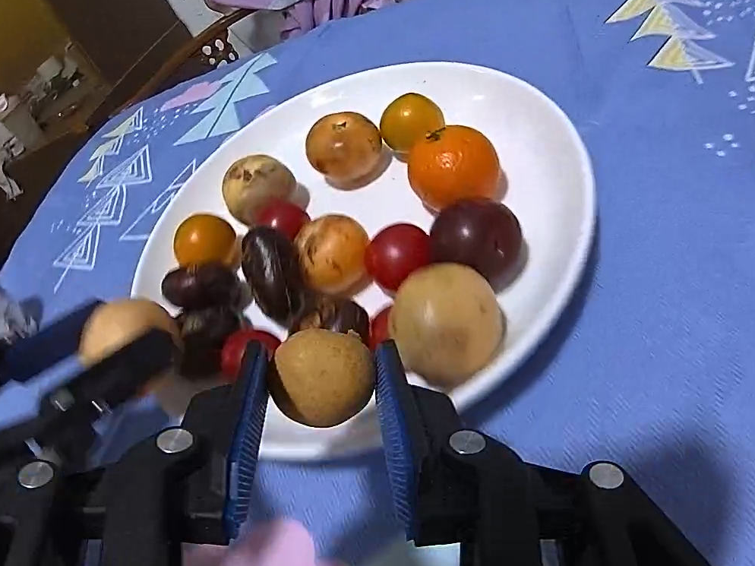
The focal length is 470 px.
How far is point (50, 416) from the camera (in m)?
0.11
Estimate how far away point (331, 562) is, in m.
0.15
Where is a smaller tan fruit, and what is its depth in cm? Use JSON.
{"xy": [320, 377], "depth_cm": 11.1}
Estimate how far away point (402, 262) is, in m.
0.20
